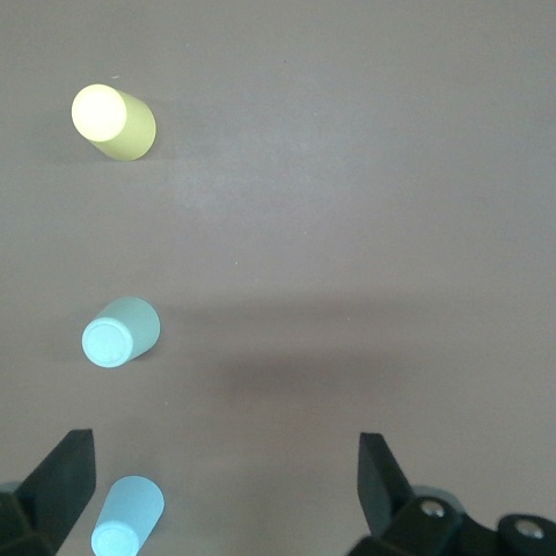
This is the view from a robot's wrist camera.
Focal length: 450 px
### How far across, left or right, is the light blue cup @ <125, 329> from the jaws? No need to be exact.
Roughly 132 millimetres left for the light blue cup @ <125, 329>.

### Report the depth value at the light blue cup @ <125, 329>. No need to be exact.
Around 482 millimetres.

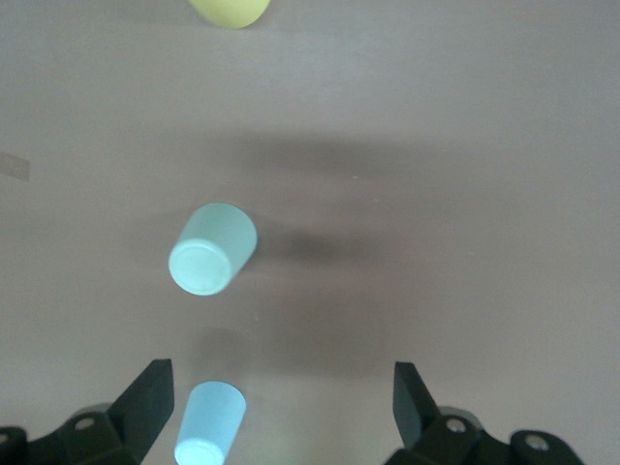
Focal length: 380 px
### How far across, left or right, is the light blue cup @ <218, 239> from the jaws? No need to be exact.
Roughly 71 millimetres left for the light blue cup @ <218, 239>.

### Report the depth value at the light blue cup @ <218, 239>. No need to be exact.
Around 335 millimetres.

